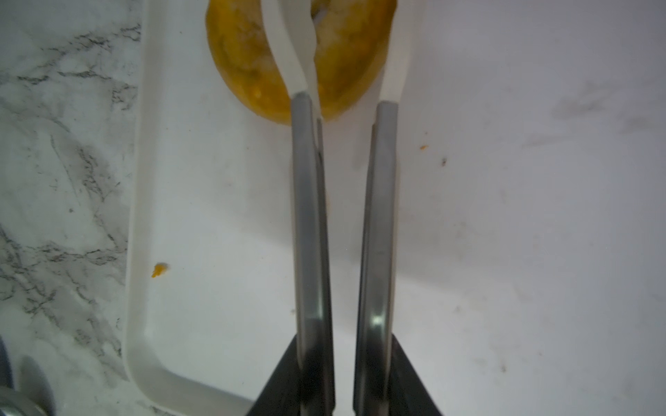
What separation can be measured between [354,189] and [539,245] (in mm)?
93

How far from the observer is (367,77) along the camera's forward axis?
0.11m

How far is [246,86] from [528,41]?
0.429 feet

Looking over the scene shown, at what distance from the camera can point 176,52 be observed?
0.464 ft

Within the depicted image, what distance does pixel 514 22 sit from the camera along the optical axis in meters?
0.11

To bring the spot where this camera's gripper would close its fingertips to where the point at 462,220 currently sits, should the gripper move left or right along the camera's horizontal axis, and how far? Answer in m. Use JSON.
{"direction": "right", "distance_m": 0.061}

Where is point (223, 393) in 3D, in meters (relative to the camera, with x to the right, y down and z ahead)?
(-0.076, 0.110, 0.150)

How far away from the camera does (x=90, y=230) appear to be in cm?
16.4

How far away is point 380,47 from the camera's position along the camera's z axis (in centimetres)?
10.2

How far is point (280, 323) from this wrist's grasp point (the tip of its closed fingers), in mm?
58

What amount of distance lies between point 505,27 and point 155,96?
0.20 m

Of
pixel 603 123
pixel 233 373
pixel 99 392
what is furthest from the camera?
pixel 99 392

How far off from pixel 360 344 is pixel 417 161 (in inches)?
3.45

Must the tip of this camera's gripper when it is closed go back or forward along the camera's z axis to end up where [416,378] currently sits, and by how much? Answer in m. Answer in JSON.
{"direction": "back", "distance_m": 0.037}

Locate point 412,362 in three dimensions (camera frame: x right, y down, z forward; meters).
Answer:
(0.039, 0.077, 0.127)

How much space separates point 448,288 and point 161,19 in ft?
0.73

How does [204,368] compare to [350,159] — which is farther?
[204,368]

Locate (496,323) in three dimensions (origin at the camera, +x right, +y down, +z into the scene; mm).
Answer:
(79, 53, 118)

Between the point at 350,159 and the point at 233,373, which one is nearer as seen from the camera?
the point at 350,159

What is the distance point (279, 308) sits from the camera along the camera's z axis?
13.9cm

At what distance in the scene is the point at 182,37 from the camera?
0.14 metres

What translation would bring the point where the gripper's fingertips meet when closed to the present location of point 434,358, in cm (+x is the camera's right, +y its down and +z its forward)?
(5.0, 2.3, 2.9)

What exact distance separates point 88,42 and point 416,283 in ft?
0.84

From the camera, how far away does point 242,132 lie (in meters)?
0.14

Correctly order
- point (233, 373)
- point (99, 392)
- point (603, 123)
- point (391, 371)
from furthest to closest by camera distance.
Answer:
point (99, 392) > point (233, 373) > point (603, 123) > point (391, 371)

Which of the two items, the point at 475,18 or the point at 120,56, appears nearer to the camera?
the point at 475,18

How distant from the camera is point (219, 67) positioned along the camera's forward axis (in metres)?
0.11
